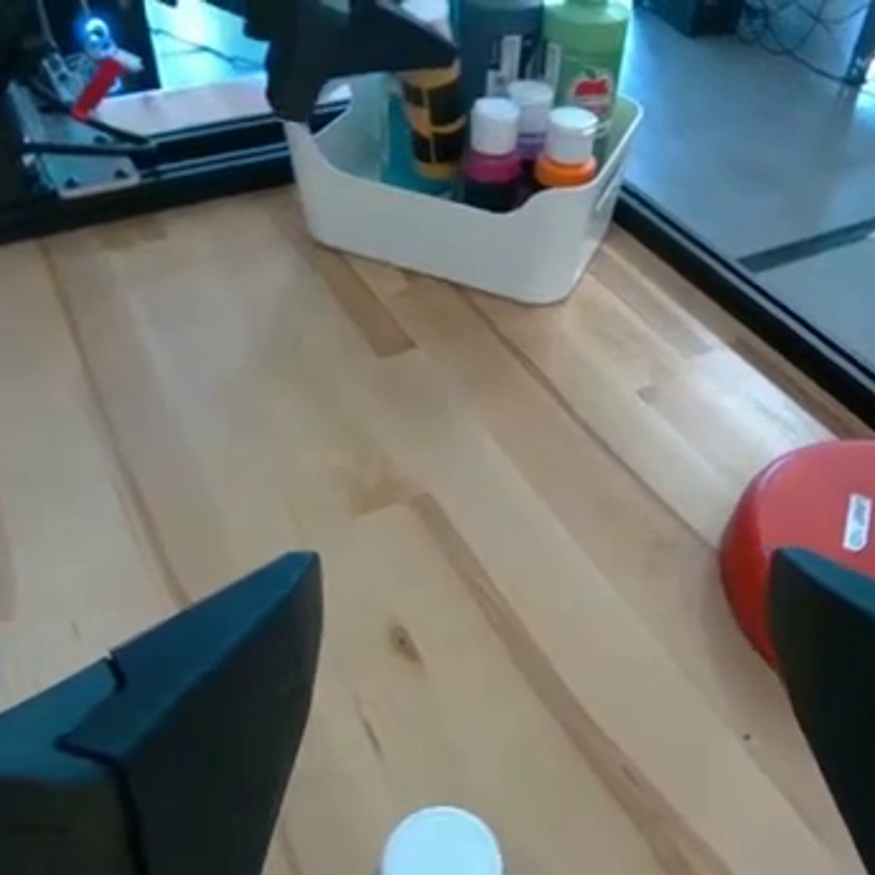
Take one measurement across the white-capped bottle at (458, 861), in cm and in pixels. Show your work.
Actual size ≈ 2.7 cm
Opposite edges: (380, 861), (502, 861)
Size in pixels = 502 - 380 = 122 px
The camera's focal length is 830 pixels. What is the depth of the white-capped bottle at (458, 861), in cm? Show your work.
Depth = focal length × actual size / size in pixels = 830 × 2.7 / 122 = 18.4 cm
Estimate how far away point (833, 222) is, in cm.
228.0
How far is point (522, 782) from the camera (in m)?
0.30
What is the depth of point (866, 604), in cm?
8.6
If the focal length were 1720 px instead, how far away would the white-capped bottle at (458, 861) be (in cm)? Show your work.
Depth = focal length × actual size / size in pixels = 1720 × 2.7 / 122 = 38.1 cm
